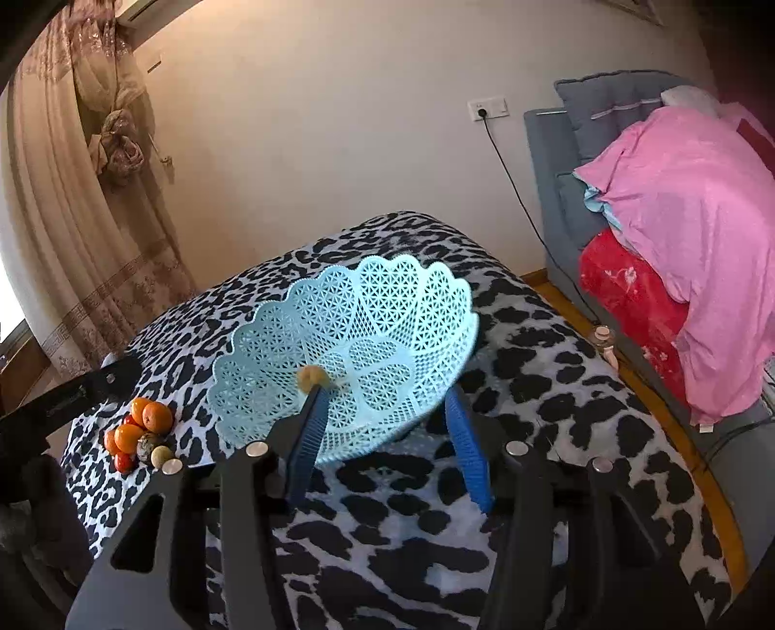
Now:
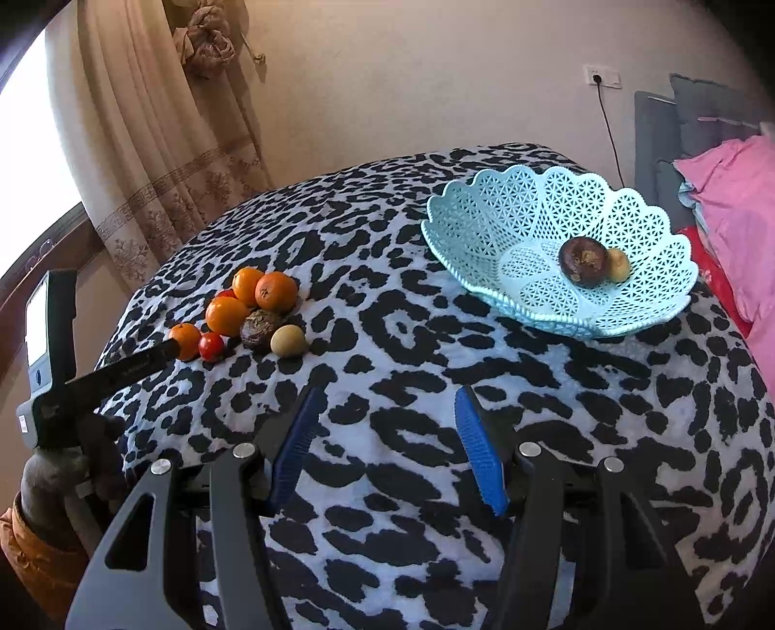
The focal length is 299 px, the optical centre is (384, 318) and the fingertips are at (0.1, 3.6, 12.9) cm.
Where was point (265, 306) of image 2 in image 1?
[150, 430]
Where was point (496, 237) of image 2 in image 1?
[309, 348]
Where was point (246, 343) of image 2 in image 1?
[141, 460]
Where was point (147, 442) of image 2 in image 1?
[93, 534]
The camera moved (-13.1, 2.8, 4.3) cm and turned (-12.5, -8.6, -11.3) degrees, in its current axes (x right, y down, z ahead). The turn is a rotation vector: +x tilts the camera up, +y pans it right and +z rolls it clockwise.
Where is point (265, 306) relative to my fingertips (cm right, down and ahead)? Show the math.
In image 1: (150, 430)
Lens distortion: too large to triangulate
Depth ≈ 25.2 cm
Right of the camera ≈ -10.6 cm
Down from the camera ≈ -1.0 cm
Offset = (right, down, depth) − fingertips = (-10.6, -1.0, 25.2) − (0.1, 3.6, 12.9) = (-10.7, -4.6, 12.3) cm
Would closing now pinch that exact spot? no
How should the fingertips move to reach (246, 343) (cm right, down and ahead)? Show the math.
In image 1: (141, 460)
Lens distortion: too large to triangulate
Depth ≈ 23.1 cm
Right of the camera ≈ -11.5 cm
Down from the camera ≈ 2.1 cm
Offset = (right, down, depth) − fingertips = (-11.5, 2.1, 23.1) − (0.1, 3.6, 12.9) = (-11.6, -1.5, 10.2) cm
Would closing now pinch that exact spot? no
